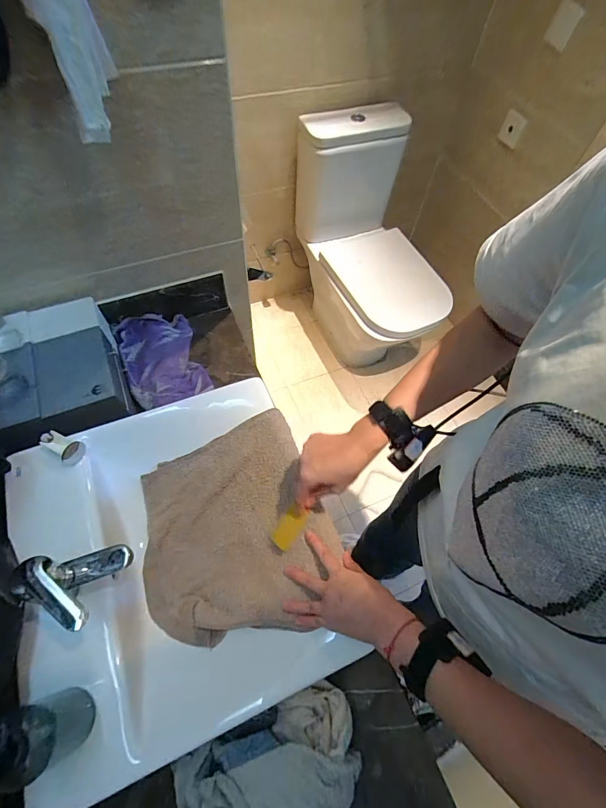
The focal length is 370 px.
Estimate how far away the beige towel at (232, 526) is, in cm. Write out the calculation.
Edge pixels: (273, 407), (271, 629)
True size: about 36.3 cm
Size in the image = sqrt((273 - 271)^2 + (629 - 407)^2) = 222 px
Depth = focal length * true size / size in the image = 370 * 36.3 / 222 = 60.5 cm
